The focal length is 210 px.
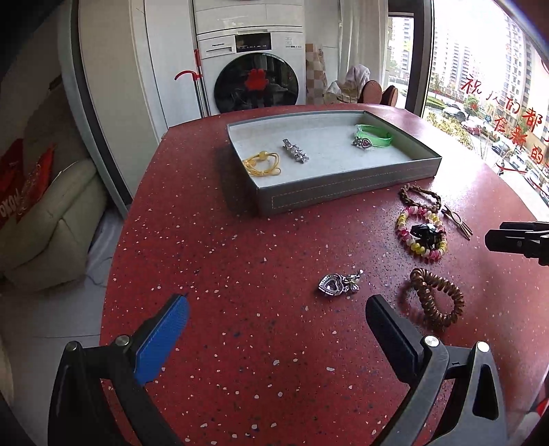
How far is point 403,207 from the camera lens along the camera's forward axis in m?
0.22

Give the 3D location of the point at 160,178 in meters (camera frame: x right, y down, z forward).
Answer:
(-0.182, -0.088, 0.288)

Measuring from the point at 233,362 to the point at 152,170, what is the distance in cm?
32.7

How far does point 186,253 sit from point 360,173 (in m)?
0.20

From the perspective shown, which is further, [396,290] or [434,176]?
[434,176]

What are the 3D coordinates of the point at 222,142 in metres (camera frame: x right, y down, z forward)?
(-0.098, -0.166, 0.349)

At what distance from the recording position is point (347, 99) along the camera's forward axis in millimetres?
900

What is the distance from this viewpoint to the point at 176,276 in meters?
0.17

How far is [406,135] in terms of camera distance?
29.1 centimetres

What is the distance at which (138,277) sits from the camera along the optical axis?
17.3 centimetres

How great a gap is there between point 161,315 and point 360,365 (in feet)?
0.41

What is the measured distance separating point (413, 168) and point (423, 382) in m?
0.27

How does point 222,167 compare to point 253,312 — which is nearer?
point 253,312

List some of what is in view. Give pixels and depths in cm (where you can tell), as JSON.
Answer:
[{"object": "washing machine", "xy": [254, 72], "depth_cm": 91.2}, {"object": "window", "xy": [480, 86]}, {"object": "green bangle", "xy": [376, 136]}, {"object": "silver clip", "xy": [295, 155], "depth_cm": 27.7}, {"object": "beaded bracelet", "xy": [420, 237]}, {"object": "silver heart pendant", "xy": [338, 283], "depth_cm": 15.6}]

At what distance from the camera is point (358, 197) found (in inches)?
9.01

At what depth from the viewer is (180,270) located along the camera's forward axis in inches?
6.98

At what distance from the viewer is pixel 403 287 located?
151 millimetres
